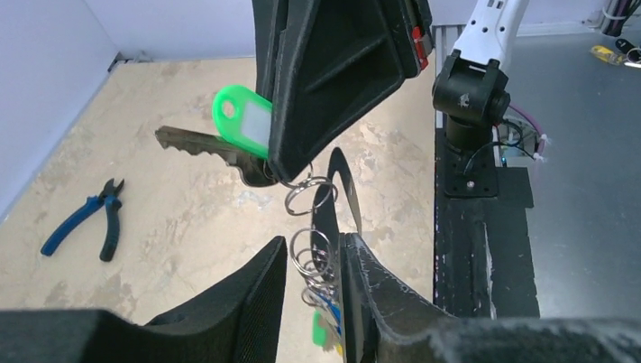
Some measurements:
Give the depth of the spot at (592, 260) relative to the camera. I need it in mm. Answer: Looks like 437 mm.
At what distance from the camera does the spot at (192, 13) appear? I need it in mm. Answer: 824 mm from the camera.
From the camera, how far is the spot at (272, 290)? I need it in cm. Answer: Maybe 10.4 cm.
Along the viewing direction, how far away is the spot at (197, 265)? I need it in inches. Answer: 21.6 in from the camera.
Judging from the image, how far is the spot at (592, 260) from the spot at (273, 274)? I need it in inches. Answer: They're about 18.6 in apart.
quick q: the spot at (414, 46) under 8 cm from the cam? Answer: no
